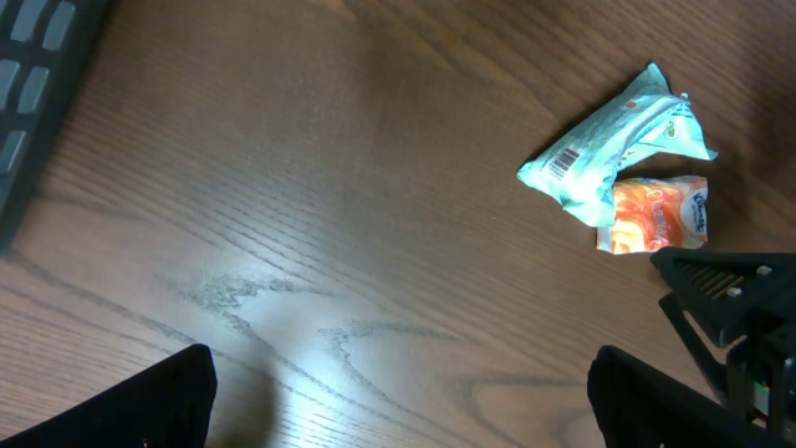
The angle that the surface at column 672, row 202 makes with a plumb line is 74 deg.
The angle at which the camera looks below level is 78 deg.
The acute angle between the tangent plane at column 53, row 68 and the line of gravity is 6 deg.
